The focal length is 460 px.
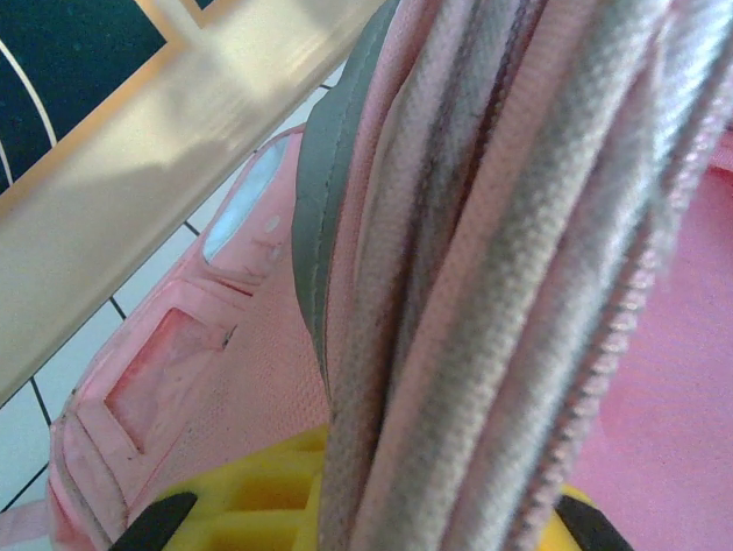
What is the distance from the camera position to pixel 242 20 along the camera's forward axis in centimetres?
43.7

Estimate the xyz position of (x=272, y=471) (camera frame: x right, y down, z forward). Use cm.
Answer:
(-1.5, 3.0, 7.1)

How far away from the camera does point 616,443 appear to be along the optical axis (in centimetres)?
15.6

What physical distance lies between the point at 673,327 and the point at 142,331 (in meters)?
0.274

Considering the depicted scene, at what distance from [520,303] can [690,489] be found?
0.469ft

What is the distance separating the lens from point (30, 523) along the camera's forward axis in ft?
1.075

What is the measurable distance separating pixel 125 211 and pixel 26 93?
123 millimetres

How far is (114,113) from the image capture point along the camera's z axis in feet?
1.316

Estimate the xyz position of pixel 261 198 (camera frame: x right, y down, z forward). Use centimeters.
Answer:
(-6.9, -5.0, 30.2)

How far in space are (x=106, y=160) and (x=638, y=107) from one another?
18.06 inches

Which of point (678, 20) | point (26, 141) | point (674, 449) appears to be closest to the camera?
point (678, 20)

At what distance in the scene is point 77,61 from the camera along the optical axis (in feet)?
1.205

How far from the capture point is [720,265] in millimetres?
164

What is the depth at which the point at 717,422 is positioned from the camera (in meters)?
0.147

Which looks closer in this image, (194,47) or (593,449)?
(593,449)

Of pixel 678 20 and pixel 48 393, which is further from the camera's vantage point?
pixel 48 393

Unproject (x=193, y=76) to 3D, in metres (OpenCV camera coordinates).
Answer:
(-0.163, -0.188, 0.431)

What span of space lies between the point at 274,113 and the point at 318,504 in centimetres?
48.7

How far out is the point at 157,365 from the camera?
27.2cm

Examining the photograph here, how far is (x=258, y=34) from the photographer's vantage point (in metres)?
0.453

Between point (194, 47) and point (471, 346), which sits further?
point (194, 47)

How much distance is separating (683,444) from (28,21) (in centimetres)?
46.9

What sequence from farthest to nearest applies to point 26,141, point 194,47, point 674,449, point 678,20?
point 194,47 > point 26,141 > point 674,449 > point 678,20
